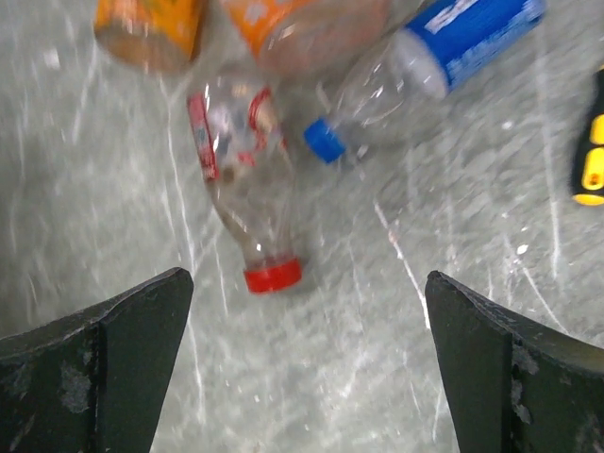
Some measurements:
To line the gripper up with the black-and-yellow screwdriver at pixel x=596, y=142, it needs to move 19.4 centimetres right.
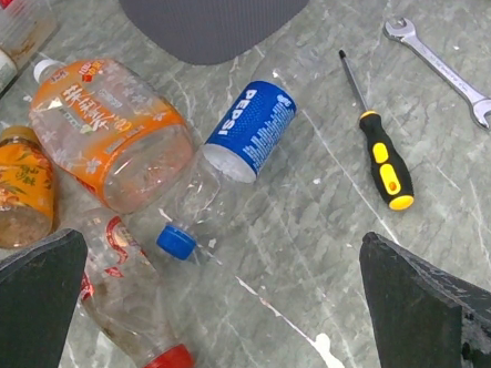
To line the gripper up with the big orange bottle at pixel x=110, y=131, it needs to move 10.8 centimetres left.
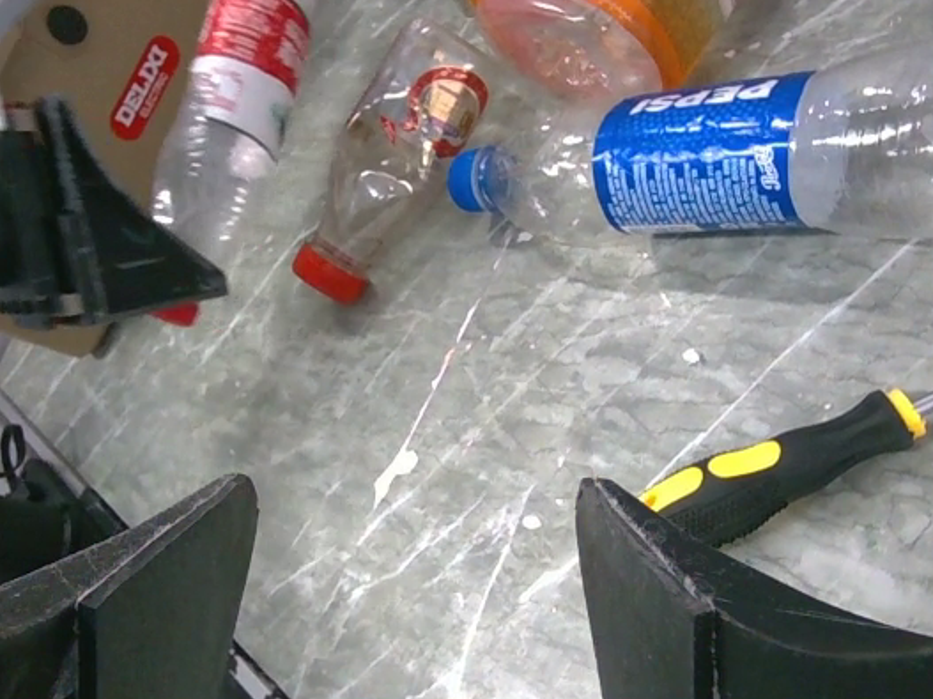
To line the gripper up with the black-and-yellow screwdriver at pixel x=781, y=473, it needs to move 11.5 centimetres right.
